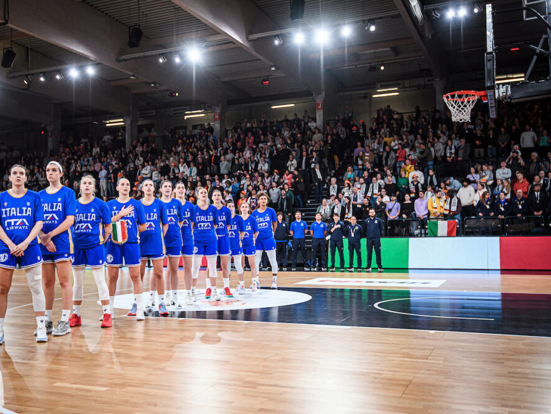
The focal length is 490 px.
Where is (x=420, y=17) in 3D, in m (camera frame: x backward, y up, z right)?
(-16.59, 6.37, 4.88)

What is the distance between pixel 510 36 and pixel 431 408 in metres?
22.3

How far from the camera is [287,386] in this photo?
3.85 meters

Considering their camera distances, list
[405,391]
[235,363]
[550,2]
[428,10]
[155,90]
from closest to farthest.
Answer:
1. [405,391]
2. [235,363]
3. [550,2]
4. [428,10]
5. [155,90]

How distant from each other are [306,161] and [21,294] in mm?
12739

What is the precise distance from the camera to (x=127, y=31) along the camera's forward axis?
20.3 m

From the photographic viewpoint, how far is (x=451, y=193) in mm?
15865

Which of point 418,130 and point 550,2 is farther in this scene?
point 418,130

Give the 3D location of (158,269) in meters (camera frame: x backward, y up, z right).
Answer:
(-7.28, -0.93, -1.75)

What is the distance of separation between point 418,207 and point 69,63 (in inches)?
638

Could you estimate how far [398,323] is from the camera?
21.4ft

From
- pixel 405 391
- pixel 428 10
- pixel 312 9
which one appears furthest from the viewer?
pixel 312 9

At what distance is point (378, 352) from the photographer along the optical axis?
492cm

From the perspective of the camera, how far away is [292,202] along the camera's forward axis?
1833 cm

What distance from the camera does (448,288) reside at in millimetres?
10256

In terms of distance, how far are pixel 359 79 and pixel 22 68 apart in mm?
17000

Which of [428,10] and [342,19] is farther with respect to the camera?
[342,19]

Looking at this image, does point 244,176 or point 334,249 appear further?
point 244,176

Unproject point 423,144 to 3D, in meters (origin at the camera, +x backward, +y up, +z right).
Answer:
(-19.27, 2.45, 5.77)

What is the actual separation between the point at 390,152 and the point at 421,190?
3510 mm

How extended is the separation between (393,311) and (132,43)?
1541 centimetres

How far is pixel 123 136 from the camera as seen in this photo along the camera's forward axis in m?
30.5

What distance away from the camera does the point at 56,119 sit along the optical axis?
1175 inches
